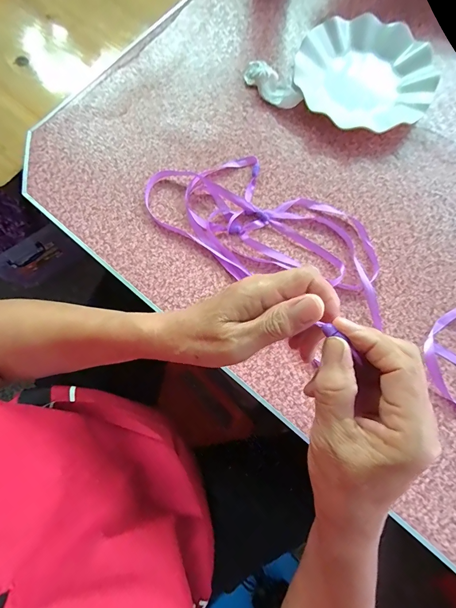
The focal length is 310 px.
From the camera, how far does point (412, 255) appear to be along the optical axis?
1.211 ft

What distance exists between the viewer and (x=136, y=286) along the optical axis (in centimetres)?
36.5

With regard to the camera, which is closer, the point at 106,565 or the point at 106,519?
the point at 106,565

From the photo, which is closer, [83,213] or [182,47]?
[83,213]

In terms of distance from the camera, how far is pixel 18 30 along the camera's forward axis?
1.537 feet

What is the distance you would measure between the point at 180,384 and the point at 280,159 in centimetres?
72.3

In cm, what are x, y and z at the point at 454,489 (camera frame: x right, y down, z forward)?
(22.7, 18.6, 30.9)

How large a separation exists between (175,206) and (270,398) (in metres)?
0.257

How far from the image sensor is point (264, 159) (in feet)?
1.317

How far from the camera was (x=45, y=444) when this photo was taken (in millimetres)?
228

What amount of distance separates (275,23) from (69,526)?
0.635 m

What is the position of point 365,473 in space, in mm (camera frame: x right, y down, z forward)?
(77, 95, 172)

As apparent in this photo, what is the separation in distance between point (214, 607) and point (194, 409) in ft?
1.443

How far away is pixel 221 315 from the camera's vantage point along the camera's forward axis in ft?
0.700

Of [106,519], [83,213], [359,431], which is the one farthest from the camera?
[83,213]

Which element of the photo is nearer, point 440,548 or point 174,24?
point 440,548

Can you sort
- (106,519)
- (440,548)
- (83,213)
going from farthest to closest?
(83,213) → (440,548) → (106,519)

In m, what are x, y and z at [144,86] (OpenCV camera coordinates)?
(-0.117, -0.306, 0.432)

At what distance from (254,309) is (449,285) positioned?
11.18 inches

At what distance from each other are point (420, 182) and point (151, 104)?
0.371 metres

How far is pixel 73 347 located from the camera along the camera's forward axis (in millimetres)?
281

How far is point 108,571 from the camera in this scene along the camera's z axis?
19.5cm

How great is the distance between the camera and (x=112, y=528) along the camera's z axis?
221 mm
